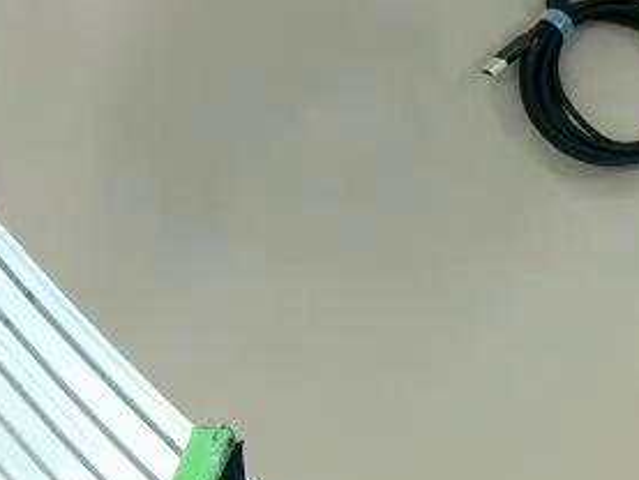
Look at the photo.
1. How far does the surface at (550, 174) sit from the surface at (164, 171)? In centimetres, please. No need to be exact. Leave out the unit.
24
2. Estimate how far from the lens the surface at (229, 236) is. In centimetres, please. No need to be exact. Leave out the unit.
50
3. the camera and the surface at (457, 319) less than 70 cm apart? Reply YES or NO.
YES
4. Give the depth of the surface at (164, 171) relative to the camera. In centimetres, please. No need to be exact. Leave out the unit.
51
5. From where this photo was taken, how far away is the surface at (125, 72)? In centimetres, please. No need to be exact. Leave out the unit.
53
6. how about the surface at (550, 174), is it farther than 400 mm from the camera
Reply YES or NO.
YES
